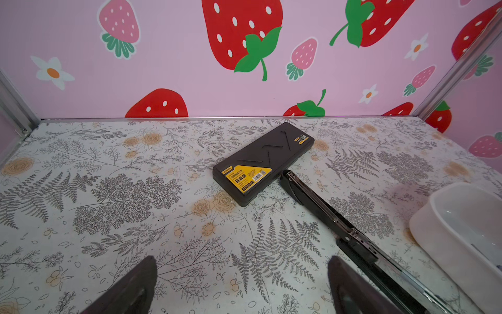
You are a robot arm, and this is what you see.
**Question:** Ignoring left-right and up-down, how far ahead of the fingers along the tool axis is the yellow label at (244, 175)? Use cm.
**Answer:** Approximately 21.6 centimeters.

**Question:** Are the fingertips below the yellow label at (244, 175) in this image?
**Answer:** Yes.

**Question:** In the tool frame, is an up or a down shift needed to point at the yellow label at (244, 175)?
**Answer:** Down.

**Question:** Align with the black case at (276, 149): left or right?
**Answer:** Right.

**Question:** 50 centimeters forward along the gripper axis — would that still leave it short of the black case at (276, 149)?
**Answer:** No.

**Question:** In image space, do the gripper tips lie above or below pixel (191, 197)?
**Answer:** Below.

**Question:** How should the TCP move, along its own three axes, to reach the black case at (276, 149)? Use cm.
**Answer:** Right 7.4 centimeters, down 5.7 centimeters, forward 29.1 centimeters.

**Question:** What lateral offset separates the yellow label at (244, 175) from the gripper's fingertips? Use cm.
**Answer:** Right 0.5 centimeters.

